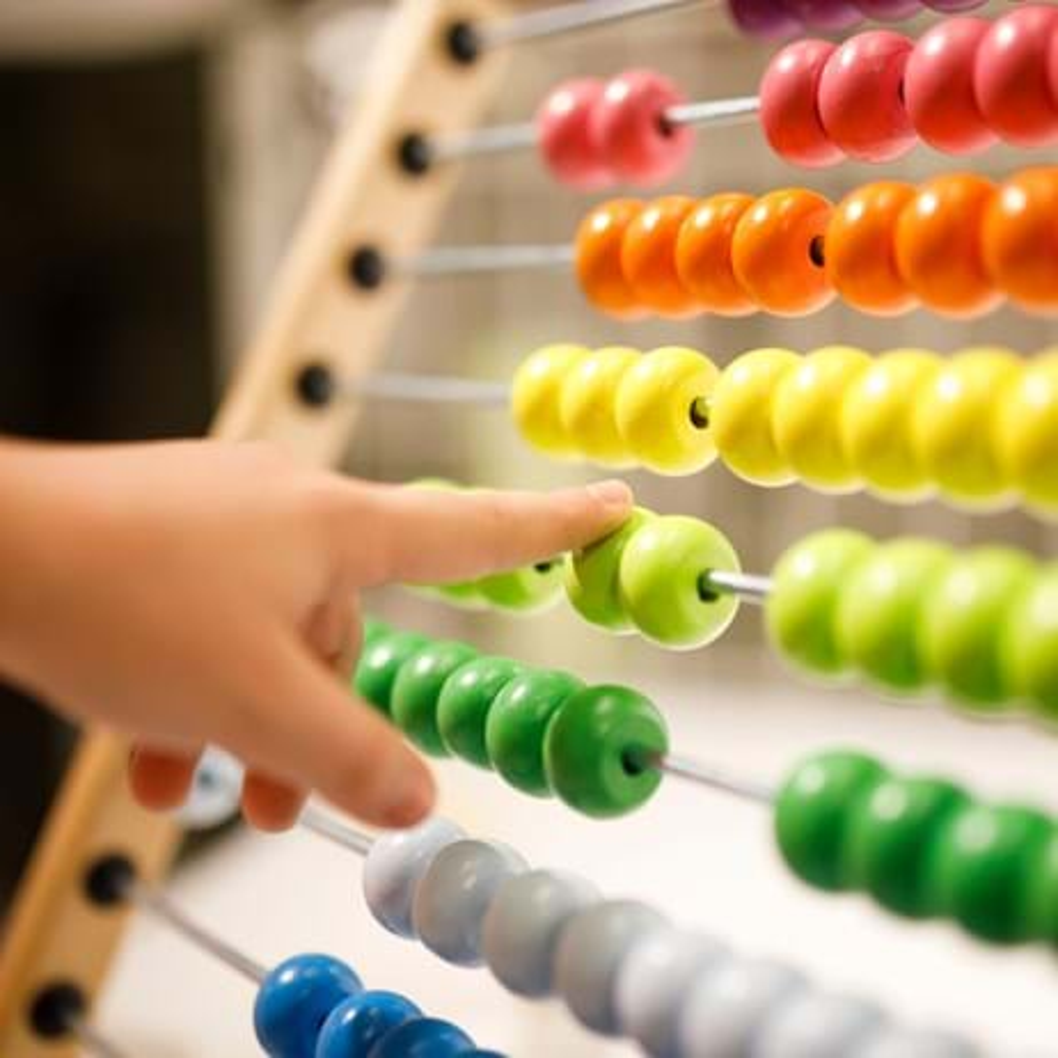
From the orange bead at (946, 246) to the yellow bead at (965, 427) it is 3.9 cm.
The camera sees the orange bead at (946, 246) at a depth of 44.7 cm.
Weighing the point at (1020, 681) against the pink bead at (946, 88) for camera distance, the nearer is the point at (1020, 681).
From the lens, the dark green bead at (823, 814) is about 42.8 cm away.
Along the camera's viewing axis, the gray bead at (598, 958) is 45.7 cm out.
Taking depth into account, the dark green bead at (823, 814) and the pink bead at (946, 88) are 13.4 cm apart.
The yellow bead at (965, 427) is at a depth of 42.3 cm.
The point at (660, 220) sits 53.3 cm from the camera.
